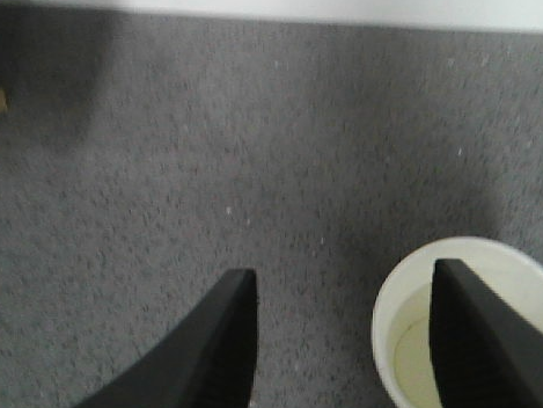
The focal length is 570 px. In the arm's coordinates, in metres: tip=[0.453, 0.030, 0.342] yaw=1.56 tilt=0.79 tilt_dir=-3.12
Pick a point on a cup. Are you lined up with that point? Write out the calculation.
Cup: at (525, 285)
Spot straight below the gripper: (346, 374)
Error right in the picture ~ 0.086 m
Error up in the picture ~ 0.033 m
Picture right, in the arm's axes = (cos(yaw), sin(yaw)) = (cos(1.56), sin(1.56)) = (0.011, 1.000)
Picture up, in the arm's axes = (-sin(yaw), cos(yaw)) = (-1.000, 0.011)
Move = error right * picture right + error up * picture up = 0.086 * (0.011, 1.000) + 0.033 * (-1.000, 0.011) = (-0.032, 0.086) m
New position = tip + move = (0.453, 0.030) + (-0.032, 0.086) = (0.421, 0.116) m
Distance to move = sqrt((-0.032)**2 + 0.086**2) = 0.092 m
Lined up (within 0.02 m)? 0.092 >= 0.02, so no
